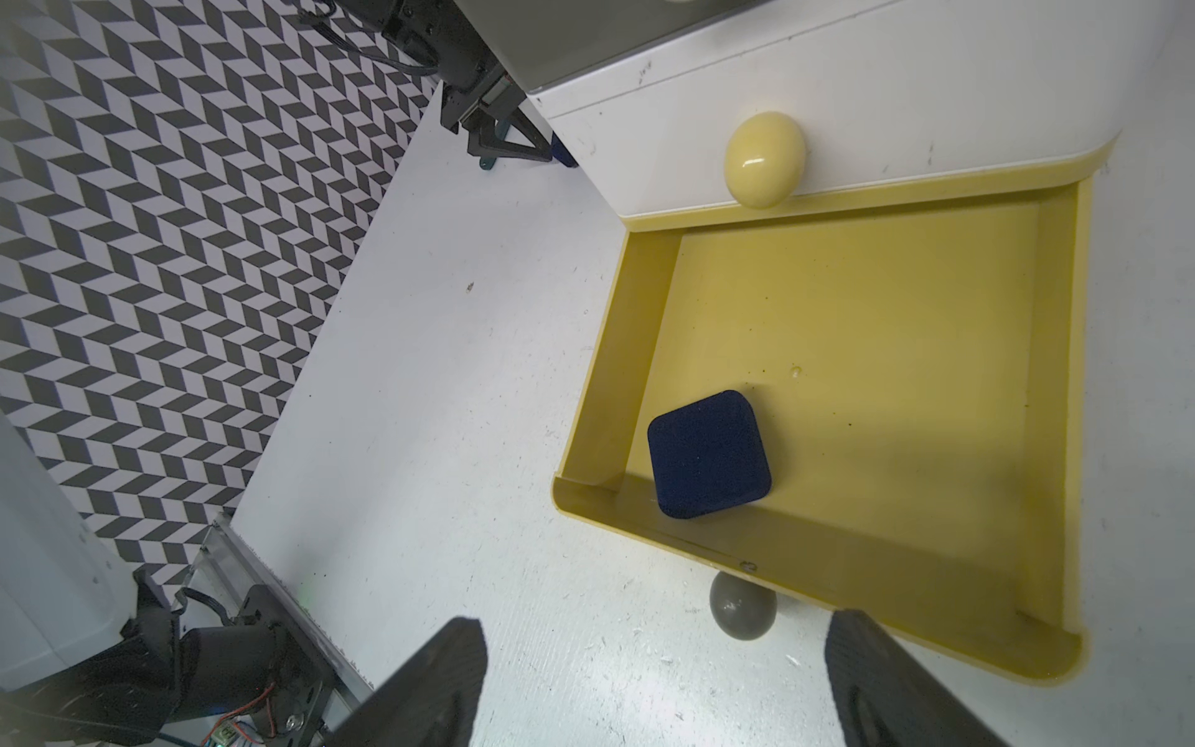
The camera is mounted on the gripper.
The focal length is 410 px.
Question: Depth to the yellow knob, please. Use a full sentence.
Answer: The depth of the yellow knob is 14.1 cm.

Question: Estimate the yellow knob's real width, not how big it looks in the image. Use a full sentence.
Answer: To fit around the yellow knob, the fingers should spread 2.7 cm.

